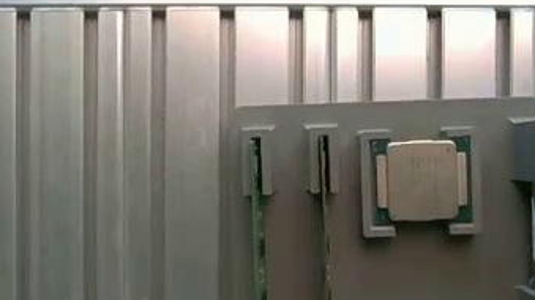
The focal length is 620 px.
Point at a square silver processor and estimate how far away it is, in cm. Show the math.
Position in the image: (423, 168)
Edges: (423, 141), (423, 220)
Size in the image = 220 − 141 = 79 px
True size ≈ 4.3 cm
Depth = focal length × true size / size in the image = 620 × 4.3 / 79 = 33.7 cm
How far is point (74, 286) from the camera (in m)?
0.360
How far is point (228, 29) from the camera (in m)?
0.363
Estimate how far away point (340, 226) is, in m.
0.351
